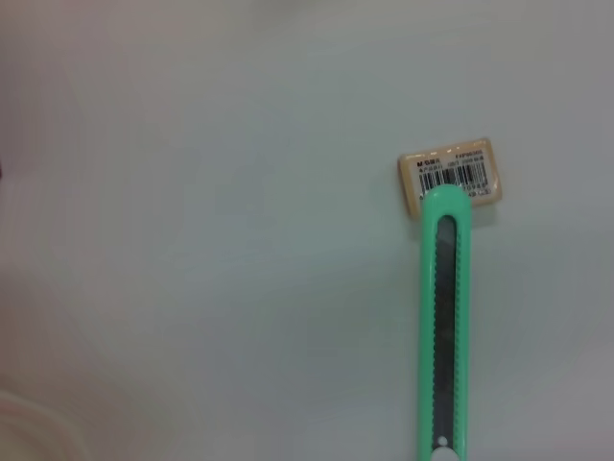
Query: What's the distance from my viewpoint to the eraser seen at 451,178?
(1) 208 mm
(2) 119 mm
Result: (1)
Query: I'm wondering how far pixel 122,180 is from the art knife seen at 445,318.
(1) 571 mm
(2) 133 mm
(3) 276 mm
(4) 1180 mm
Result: (2)
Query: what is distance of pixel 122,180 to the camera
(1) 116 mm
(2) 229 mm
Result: (2)
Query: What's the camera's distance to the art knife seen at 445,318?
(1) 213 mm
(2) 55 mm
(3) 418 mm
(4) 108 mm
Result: (1)
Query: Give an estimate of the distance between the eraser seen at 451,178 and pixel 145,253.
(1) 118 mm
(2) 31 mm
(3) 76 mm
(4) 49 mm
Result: (1)
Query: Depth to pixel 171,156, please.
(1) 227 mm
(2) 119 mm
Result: (1)
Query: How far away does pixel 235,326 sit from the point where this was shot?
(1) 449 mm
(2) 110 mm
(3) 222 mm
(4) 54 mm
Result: (3)
